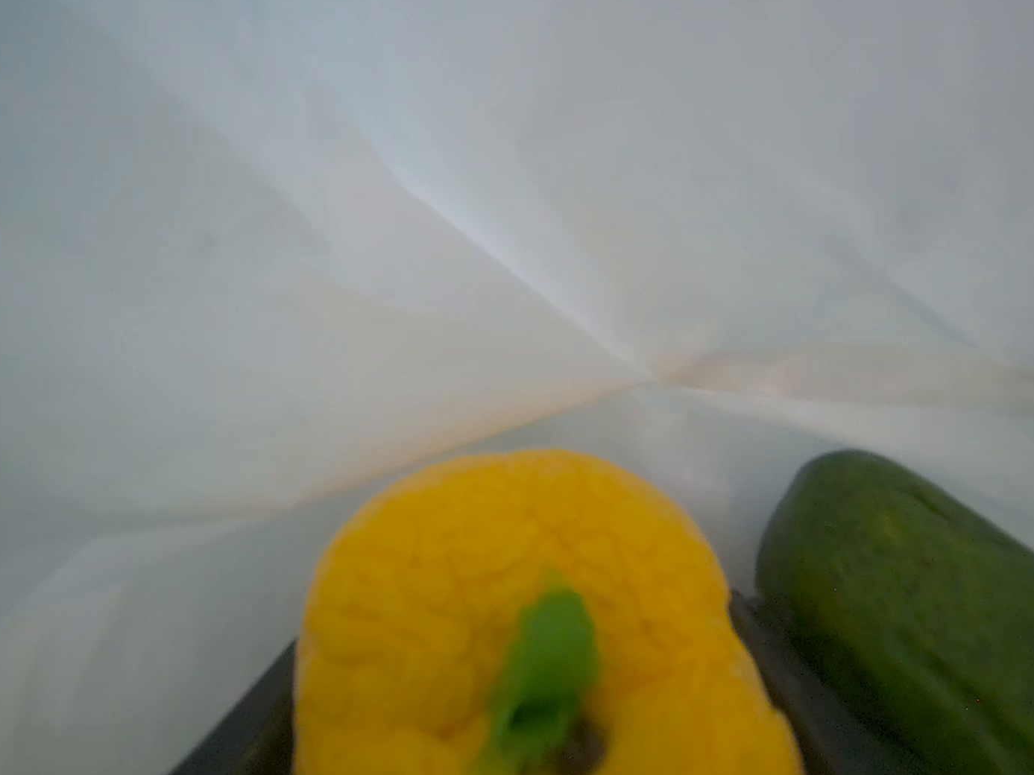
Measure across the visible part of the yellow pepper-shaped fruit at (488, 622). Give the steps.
Physical span ≈ 5.8 cm
Endpoints: (303, 622), (729, 622)
Span in pixels = 729 - 303 = 426 px
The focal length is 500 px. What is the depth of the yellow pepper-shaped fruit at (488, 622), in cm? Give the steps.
Depth = focal length × physical span / span in pixels = 500 × 5.8 / 426 = 6.8 cm
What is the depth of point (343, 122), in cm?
20.5
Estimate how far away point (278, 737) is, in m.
0.062
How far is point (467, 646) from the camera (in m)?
0.063
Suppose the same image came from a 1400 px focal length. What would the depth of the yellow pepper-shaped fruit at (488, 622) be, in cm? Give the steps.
Depth = focal length × physical span / span in pixels = 1400 × 5.8 / 426 = 19.1 cm
